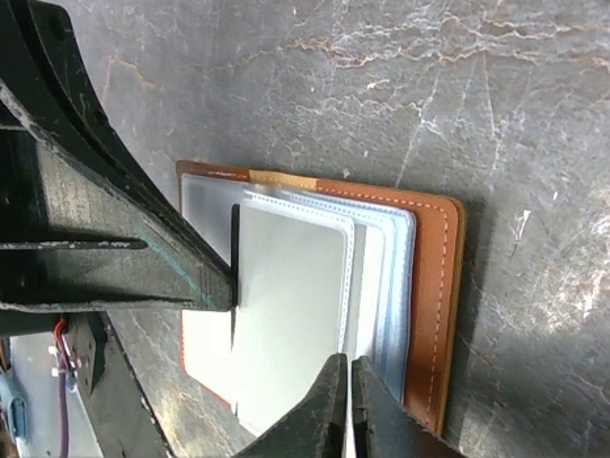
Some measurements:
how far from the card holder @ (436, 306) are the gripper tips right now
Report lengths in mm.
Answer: 33 mm.
